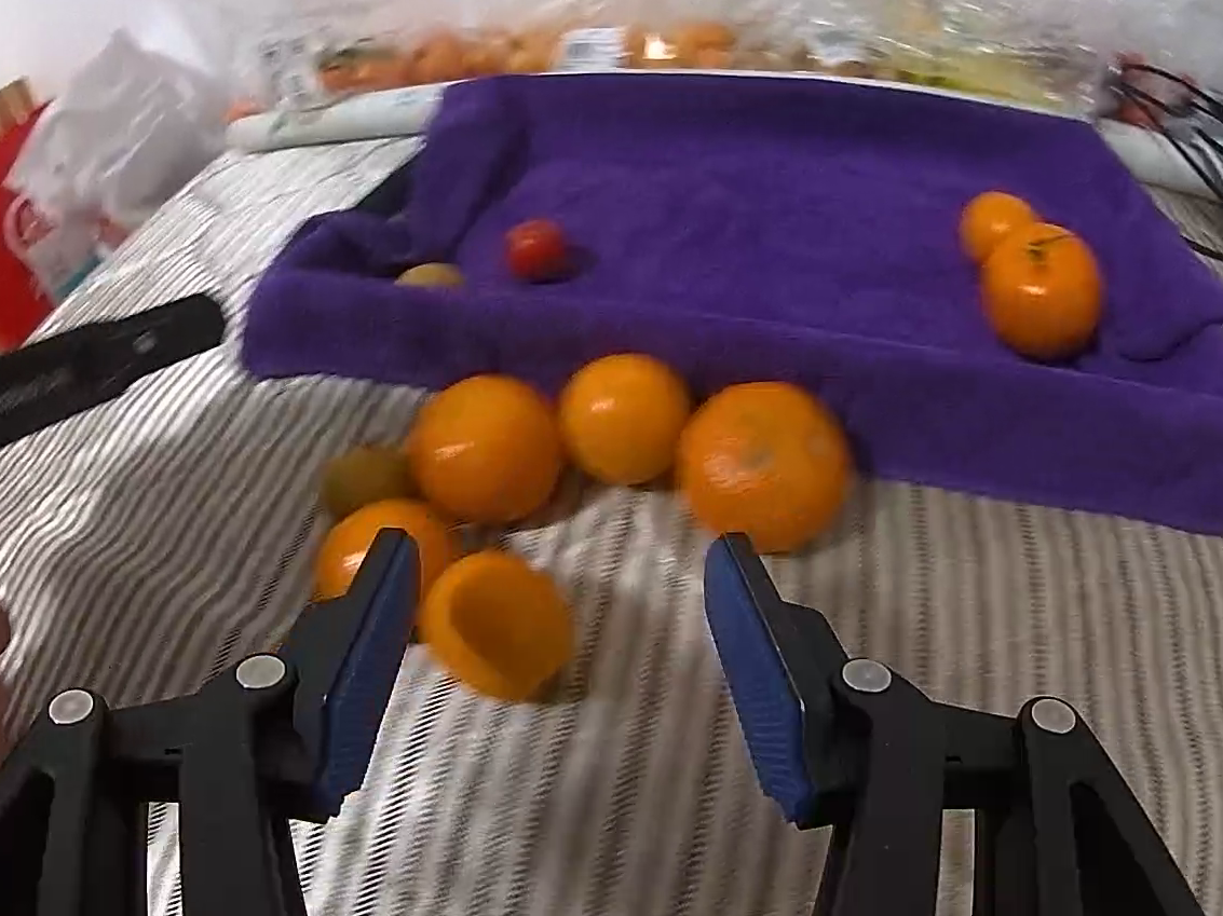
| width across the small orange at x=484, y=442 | 39 mm |
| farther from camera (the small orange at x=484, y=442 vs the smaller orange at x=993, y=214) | the smaller orange |
